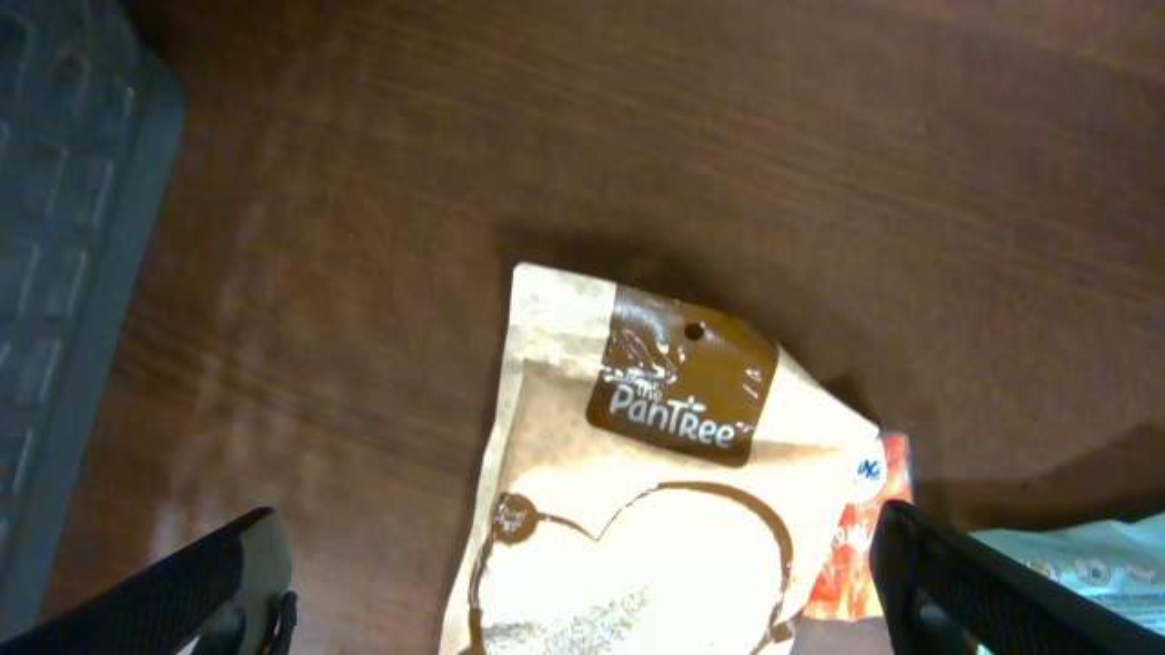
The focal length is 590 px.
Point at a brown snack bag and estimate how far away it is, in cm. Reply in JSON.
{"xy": [638, 492], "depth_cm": 24.8}
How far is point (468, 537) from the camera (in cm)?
27.0
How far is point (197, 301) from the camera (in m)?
0.278
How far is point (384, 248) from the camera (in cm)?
27.6
